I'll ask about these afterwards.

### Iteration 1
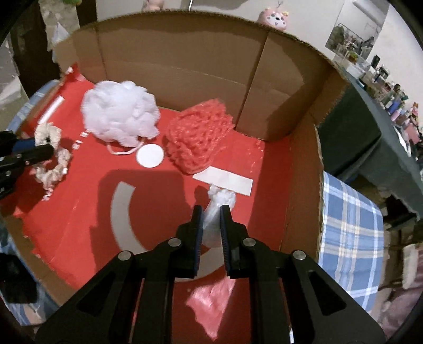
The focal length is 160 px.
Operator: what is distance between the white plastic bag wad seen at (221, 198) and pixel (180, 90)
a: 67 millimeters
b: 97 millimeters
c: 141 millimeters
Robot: c
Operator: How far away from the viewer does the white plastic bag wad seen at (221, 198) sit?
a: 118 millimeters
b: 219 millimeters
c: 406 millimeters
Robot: a
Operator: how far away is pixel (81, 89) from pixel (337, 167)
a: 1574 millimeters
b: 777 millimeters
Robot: b
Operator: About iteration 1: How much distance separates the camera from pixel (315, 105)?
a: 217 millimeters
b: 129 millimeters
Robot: b

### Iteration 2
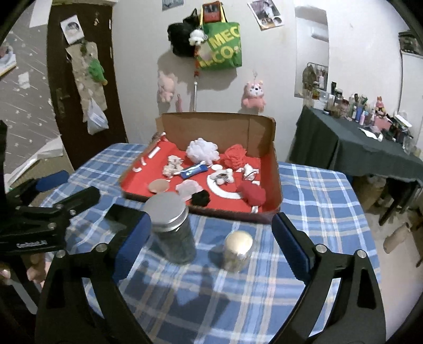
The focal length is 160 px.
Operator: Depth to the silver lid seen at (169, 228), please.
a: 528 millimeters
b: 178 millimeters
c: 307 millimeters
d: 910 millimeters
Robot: b
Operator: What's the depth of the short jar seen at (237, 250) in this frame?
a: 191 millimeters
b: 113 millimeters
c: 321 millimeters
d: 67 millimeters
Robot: a
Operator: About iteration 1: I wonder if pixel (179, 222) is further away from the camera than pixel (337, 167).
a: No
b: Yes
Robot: a
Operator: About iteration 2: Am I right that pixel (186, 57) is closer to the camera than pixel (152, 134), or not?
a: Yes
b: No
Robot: a
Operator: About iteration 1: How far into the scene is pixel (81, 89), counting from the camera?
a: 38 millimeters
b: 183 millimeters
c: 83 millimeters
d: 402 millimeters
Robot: b
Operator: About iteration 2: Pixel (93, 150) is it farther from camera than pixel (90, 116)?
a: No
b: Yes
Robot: b
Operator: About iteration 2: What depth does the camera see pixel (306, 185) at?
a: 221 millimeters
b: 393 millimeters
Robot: b
